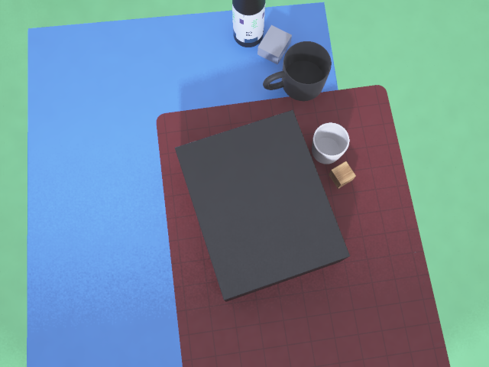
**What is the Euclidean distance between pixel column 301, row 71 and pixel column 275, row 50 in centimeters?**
5 cm

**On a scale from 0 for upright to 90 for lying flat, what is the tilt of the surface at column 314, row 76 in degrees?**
90°

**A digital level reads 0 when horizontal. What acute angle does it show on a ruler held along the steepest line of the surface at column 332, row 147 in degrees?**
0°

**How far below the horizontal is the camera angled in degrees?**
75°

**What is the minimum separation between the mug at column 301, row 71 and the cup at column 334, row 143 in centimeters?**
6 cm

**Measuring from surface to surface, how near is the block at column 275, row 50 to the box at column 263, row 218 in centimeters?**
11 cm

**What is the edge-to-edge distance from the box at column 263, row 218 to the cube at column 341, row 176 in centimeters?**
3 cm

